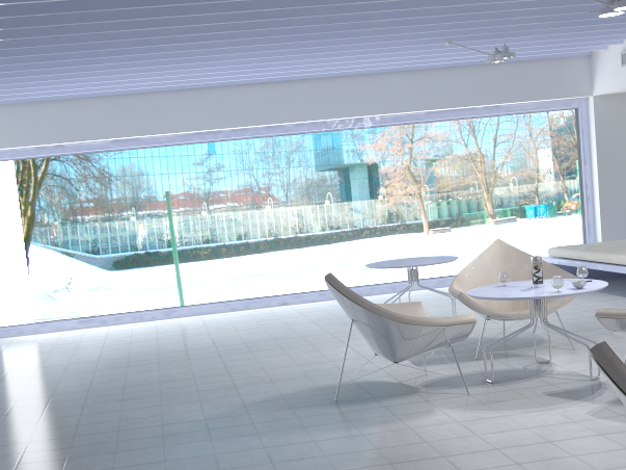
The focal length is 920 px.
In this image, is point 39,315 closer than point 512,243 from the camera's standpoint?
Yes

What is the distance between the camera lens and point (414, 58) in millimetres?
9608

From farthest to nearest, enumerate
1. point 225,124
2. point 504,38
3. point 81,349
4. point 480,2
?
point 225,124
point 504,38
point 81,349
point 480,2

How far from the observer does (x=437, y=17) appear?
7.47m

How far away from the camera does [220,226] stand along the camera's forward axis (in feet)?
38.8

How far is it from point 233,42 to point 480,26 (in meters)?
2.08

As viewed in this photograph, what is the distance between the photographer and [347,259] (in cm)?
1212

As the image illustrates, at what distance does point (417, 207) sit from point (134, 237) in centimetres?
372

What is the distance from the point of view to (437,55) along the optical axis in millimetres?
9652

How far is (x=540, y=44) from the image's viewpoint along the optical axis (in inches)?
373

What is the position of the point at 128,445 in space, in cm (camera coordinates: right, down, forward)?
(-98, 112, 480)

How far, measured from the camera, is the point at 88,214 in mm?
11516

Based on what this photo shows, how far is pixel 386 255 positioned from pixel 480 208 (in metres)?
1.41

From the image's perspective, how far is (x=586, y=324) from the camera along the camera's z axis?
7.25 metres

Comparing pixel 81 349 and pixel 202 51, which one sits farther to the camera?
pixel 81 349

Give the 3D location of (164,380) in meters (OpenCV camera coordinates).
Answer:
(-1.07, 1.04, 6.55)

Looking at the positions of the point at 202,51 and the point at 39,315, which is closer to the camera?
the point at 202,51

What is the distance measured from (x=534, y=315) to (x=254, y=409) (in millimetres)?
1768

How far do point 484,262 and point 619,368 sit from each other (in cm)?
441

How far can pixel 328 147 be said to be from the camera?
39.5 ft

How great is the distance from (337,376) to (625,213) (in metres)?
5.99

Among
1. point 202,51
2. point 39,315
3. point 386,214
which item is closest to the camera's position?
point 202,51

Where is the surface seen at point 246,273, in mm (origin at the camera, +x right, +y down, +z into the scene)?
(-861, 506, 11888)
